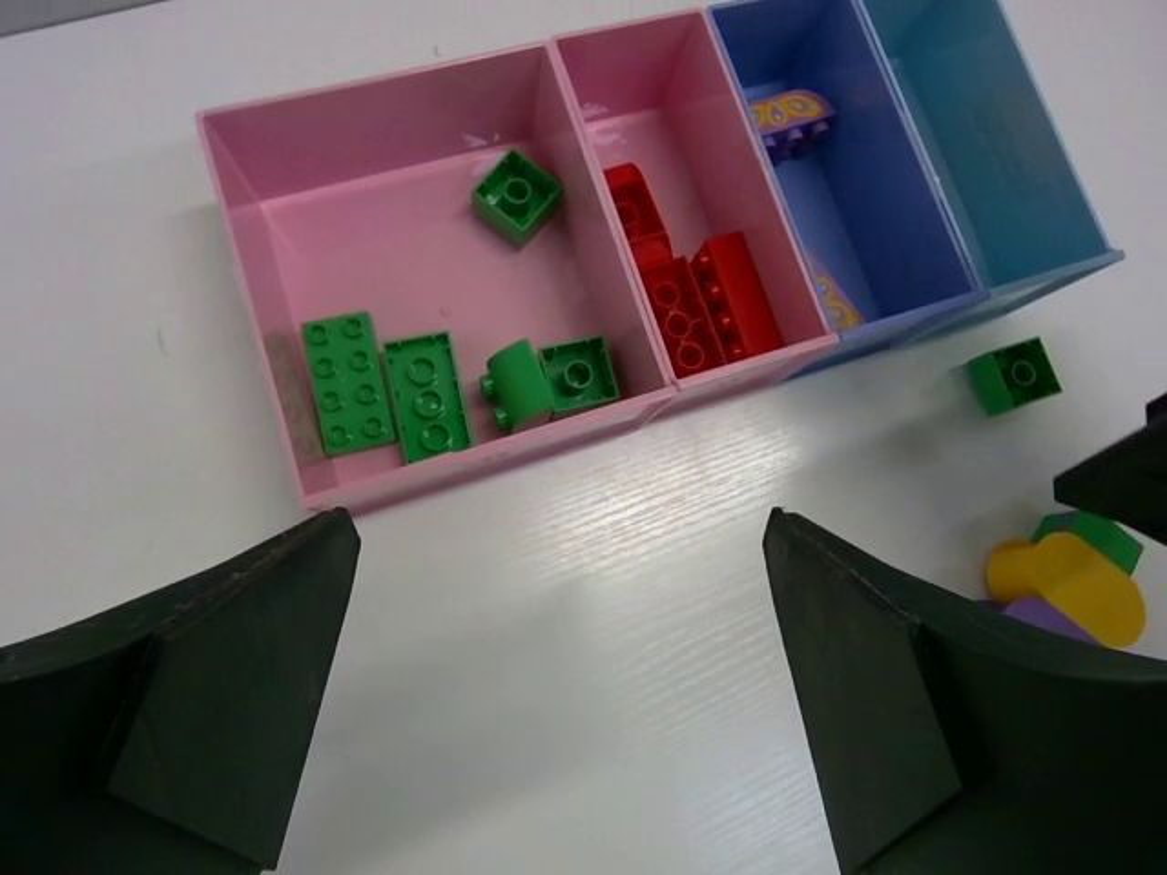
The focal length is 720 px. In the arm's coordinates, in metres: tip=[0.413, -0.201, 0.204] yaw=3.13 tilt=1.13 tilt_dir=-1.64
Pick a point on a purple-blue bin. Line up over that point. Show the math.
Purple-blue bin: at (857, 183)
Where the gripper would land: (524, 581)
Offset right in the picture: about 0.167 m
Offset up in the picture: about 0.200 m
Picture right, in the arm's axes = (cos(yaw), sin(yaw)) = (cos(3.13), sin(3.13)) = (-1.000, 0.012)
Picture up, in the arm's axes = (-sin(yaw), cos(yaw)) = (-0.012, -1.000)
Move = offset right * picture right + offset up * picture up = 0.167 * (-1.000, 0.012) + 0.200 * (-0.012, -1.000) = (-0.169, -0.198) m
Goal = tip + move = (0.413, -0.201) + (-0.169, -0.198) = (0.244, -0.399) m
Distance to move = sqrt((-0.169)^2 + (-0.198)^2) = 0.260 m
Lined up to begin with (within 0.02 m)? 0.260 >= 0.02, so no
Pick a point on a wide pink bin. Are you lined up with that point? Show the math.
Wide pink bin: at (365, 219)
Where the gripper would land: (524, 581)
Offset right in the picture: about -0.082 m
Offset up in the picture: about 0.175 m
Picture right, in the arm's axes = (cos(yaw), sin(yaw)) = (cos(3.13), sin(3.13)) = (-1.000, 0.012)
Picture up, in the arm's axes = (-sin(yaw), cos(yaw)) = (-0.012, -1.000)
Move = offset right * picture right + offset up * picture up = -0.082 * (-1.000, 0.012) + 0.175 * (-0.012, -1.000) = (0.080, -0.176) m
Goal = tip + move = (0.413, -0.201) + (0.080, -0.176) = (0.493, -0.377) m
Distance to move = sqrt(0.080^2 + (-0.176)^2) = 0.193 m
Lined up (within 0.02 m)? 0.193 >= 0.02, so no
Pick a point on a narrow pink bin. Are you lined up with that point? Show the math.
Narrow pink bin: at (675, 110)
Where the gripper would land: (524, 581)
Offset right in the picture: about 0.073 m
Offset up in the picture: about 0.240 m
Picture right, in the arm's axes = (cos(yaw), sin(yaw)) = (cos(3.13), sin(3.13)) = (-1.000, 0.012)
Picture up, in the arm's axes = (-sin(yaw), cos(yaw)) = (-0.012, -1.000)
Move = offset right * picture right + offset up * picture up = 0.073 * (-1.000, 0.012) + 0.240 * (-0.012, -1.000) = (-0.076, -0.239) m
Goal = tip + move = (0.413, -0.201) + (-0.076, -0.239) = (0.337, -0.440) m
Distance to move = sqrt((-0.076)^2 + (-0.239)^2) = 0.251 m
Lined up (within 0.02 m)? 0.251 >= 0.02, so no
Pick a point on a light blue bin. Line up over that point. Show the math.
Light blue bin: at (985, 128)
Where the gripper would land: (524, 581)
Offset right in the picture: about 0.236 m
Offset up in the picture: about 0.232 m
Picture right, in the arm's axes = (cos(yaw), sin(yaw)) = (cos(3.13), sin(3.13)) = (-1.000, 0.012)
Picture up, in the arm's axes = (-sin(yaw), cos(yaw)) = (-0.012, -1.000)
Move = offset right * picture right + offset up * picture up = 0.236 * (-1.000, 0.012) + 0.232 * (-0.012, -1.000) = (-0.239, -0.229) m
Goal = tip + move = (0.413, -0.201) + (-0.239, -0.229) = (0.174, -0.430) m
Distance to move = sqrt((-0.239)^2 + (-0.229)^2) = 0.331 m
Lined up to begin with (within 0.02 m)? 0.331 >= 0.02, so no
